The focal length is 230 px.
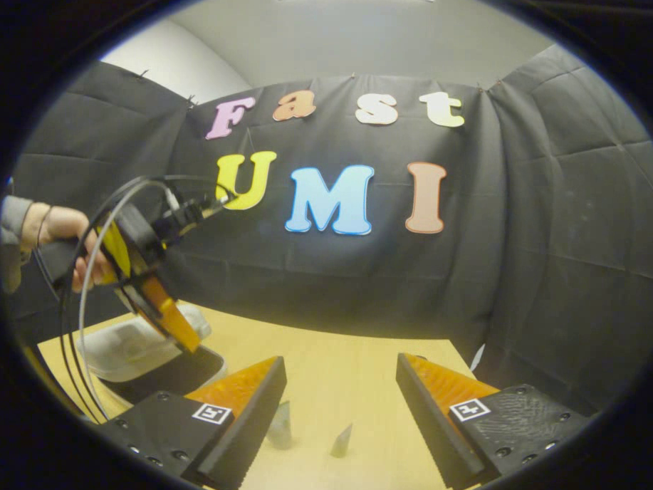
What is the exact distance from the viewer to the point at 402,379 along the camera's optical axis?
4.70 inches

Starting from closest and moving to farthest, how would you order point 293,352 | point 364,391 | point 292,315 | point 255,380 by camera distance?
point 255,380, point 364,391, point 293,352, point 292,315

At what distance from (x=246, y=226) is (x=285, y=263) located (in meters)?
0.260

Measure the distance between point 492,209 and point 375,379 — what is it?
2.657 feet

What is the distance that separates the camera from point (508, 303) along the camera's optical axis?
2.005ft

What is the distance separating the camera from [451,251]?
0.769m

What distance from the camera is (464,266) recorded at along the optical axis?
2.458 feet

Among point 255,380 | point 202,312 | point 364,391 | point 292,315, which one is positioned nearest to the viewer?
point 255,380

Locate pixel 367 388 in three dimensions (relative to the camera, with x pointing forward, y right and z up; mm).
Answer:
(411, 87, -366)

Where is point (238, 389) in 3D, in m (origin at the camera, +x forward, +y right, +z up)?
(0.092, -0.049, -0.086)

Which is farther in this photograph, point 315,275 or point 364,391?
point 315,275

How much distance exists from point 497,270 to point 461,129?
2.329 ft

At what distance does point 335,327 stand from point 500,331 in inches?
26.07

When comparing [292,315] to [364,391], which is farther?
[292,315]

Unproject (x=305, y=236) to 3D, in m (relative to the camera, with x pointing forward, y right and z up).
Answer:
(0.893, -0.082, 0.037)

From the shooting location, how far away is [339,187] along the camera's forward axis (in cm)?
87.6

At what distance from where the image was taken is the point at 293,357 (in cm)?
53.2

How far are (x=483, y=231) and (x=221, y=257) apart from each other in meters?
1.109

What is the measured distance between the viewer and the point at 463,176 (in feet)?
2.506

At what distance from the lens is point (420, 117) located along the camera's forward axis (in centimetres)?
80.6

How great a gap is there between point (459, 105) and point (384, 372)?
4.152 feet

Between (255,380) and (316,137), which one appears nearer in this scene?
(255,380)

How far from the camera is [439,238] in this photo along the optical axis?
2.564ft
